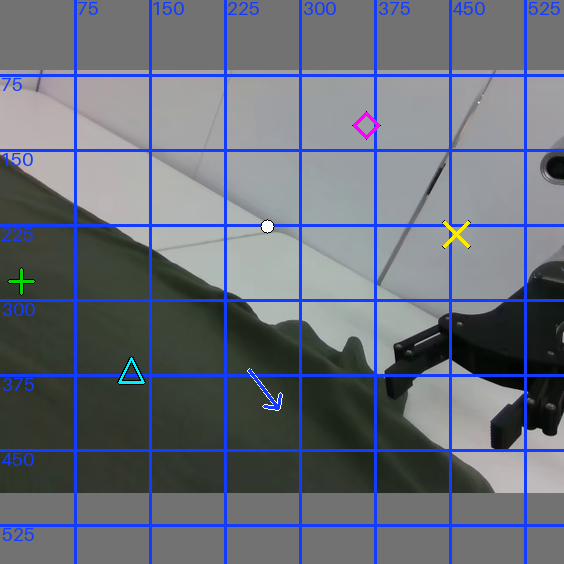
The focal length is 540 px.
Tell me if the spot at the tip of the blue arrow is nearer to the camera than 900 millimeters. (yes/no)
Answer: yes
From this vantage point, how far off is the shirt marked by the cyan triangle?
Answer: approximately 389 millimeters
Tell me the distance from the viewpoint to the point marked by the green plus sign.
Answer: approximately 433 millimeters
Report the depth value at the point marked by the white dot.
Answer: approximately 883 millimeters
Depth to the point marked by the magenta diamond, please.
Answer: approximately 816 millimeters
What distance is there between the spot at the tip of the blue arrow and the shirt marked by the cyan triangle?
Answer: approximately 115 millimeters
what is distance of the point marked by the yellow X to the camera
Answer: approximately 801 millimeters
